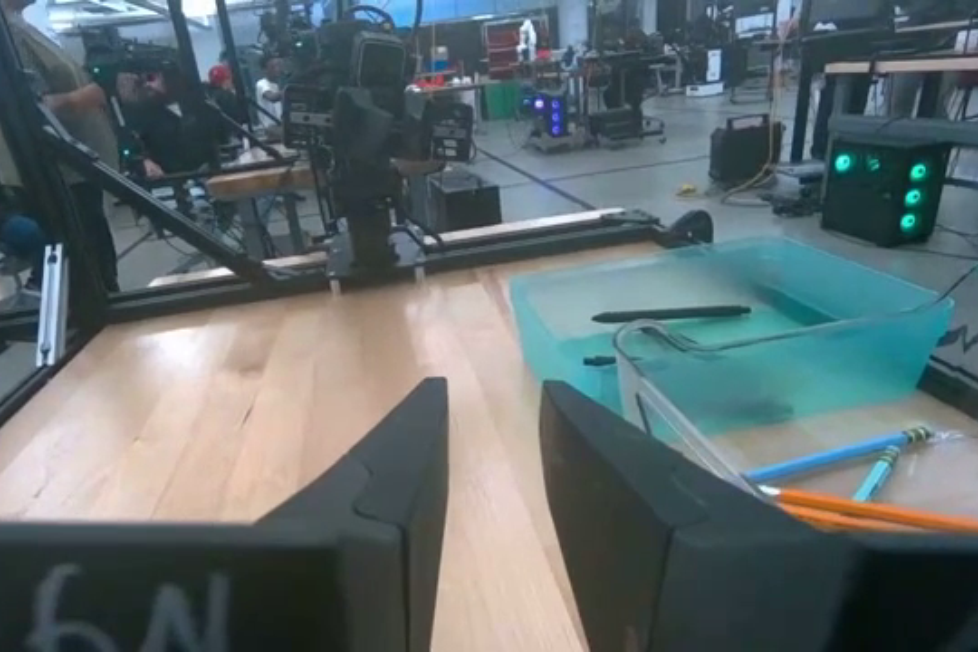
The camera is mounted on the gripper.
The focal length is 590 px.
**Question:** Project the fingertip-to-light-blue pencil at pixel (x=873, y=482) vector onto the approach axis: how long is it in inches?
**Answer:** 6.8

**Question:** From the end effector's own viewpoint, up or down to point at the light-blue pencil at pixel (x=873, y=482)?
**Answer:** down

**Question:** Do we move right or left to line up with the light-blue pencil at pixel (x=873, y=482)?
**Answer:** right

